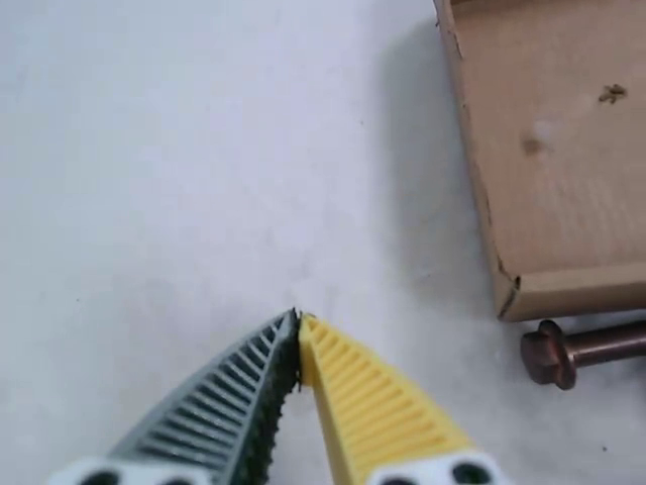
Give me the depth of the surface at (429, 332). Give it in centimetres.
About 15.0 centimetres
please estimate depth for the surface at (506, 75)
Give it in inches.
About 6.9 inches
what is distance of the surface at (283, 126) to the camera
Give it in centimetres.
About 18.9 centimetres
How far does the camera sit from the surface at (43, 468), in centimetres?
About 15.7 centimetres
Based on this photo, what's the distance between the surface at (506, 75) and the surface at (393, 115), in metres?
About 0.045 metres
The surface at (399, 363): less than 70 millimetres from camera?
Nope
